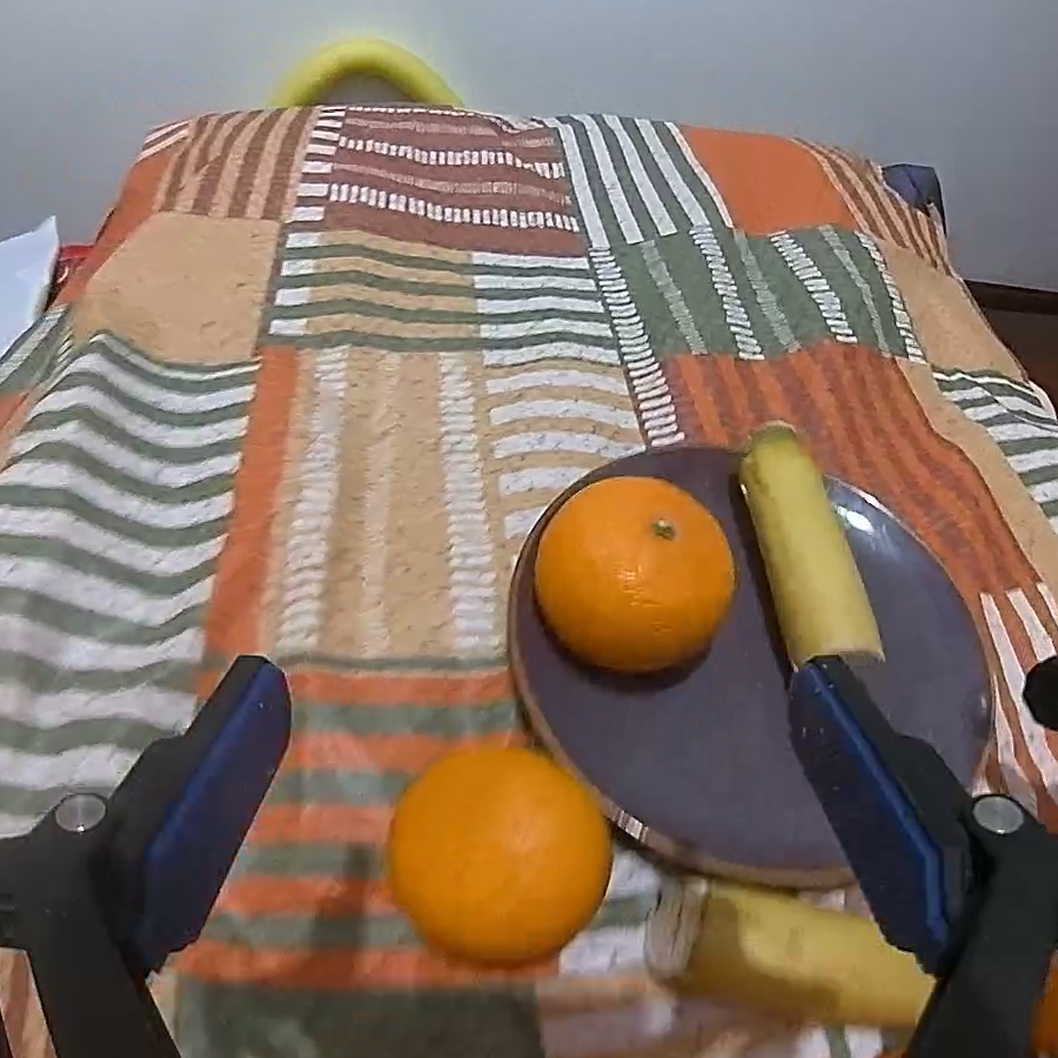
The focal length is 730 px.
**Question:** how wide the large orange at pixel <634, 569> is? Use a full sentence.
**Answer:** The large orange at pixel <634, 569> measures 66 mm across.

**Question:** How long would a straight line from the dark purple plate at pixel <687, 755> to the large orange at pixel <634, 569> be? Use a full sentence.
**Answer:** Between the dark purple plate at pixel <687, 755> and the large orange at pixel <634, 569>, the distance is 69 mm.

